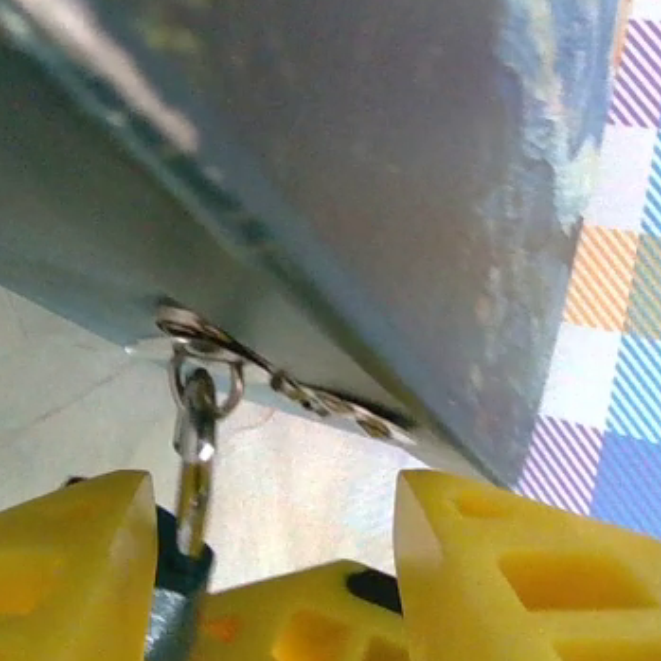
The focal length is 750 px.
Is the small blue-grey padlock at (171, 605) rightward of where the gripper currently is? No
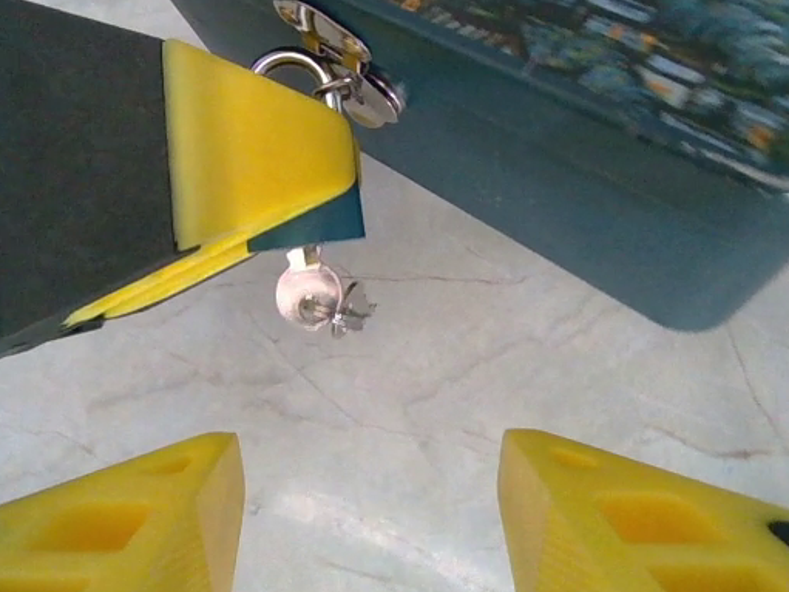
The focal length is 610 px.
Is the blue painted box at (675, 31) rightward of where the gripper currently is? Yes
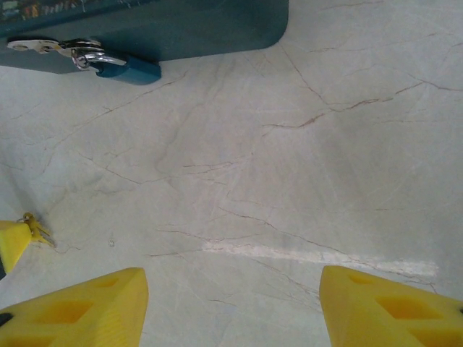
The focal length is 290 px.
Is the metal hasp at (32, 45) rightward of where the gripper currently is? No
